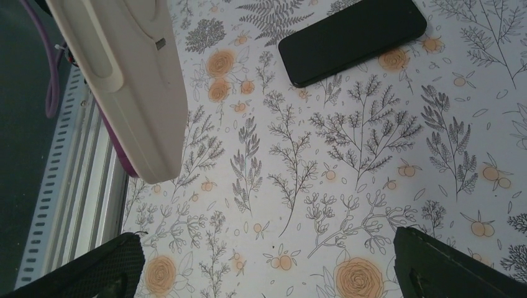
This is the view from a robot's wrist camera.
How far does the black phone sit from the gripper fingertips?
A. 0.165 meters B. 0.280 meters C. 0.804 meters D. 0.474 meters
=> B.
